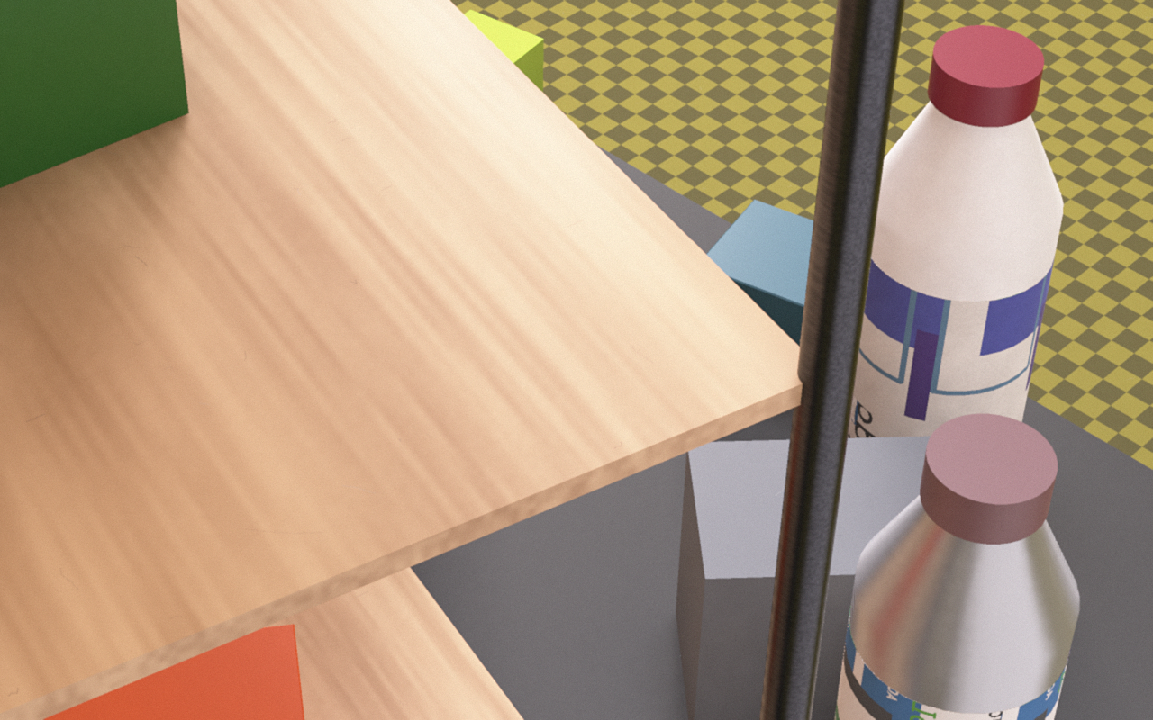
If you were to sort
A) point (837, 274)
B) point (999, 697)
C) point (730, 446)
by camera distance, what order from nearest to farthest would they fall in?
point (837, 274) → point (999, 697) → point (730, 446)

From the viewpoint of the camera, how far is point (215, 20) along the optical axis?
52.0cm

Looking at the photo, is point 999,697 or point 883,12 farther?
point 999,697

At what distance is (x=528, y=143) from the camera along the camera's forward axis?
488 millimetres

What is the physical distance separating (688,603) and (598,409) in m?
0.232

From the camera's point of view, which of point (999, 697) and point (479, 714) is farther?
point (479, 714)

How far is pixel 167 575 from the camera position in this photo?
15.50 inches

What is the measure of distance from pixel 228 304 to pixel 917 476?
0.250m

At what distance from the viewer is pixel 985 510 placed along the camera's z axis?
0.523 meters

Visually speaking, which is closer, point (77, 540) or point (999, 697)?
point (77, 540)

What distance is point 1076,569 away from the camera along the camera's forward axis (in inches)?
27.76

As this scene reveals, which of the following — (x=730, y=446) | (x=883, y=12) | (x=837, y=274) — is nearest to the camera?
(x=883, y=12)

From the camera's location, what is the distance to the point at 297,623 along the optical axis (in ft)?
2.218

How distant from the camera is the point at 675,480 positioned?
0.731 m

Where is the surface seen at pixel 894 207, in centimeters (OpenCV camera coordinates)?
(8.9, -4.3, 65.0)

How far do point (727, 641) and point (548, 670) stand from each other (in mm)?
71

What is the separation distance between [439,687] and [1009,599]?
188mm

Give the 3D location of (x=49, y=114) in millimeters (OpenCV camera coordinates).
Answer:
(-107, -50, 470)

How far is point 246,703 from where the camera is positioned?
572 mm

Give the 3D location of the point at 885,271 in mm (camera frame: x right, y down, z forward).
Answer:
(88, -25, 661)

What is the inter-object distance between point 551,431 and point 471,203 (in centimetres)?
6.9

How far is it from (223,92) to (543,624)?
0.239 m

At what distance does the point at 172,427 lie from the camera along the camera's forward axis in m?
0.421
